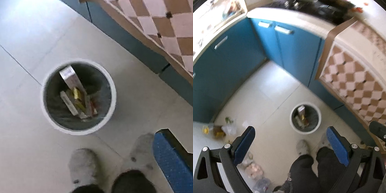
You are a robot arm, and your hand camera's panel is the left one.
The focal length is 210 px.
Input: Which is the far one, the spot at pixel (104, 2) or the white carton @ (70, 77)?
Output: white carton @ (70, 77)
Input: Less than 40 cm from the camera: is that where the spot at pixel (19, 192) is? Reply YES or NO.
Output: NO.
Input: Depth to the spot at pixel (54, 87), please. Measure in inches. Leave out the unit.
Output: 29.4
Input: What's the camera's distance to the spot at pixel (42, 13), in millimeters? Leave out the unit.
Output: 959
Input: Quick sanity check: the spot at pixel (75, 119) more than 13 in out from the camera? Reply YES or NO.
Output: YES.
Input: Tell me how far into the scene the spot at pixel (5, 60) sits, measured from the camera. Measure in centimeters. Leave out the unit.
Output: 96.2
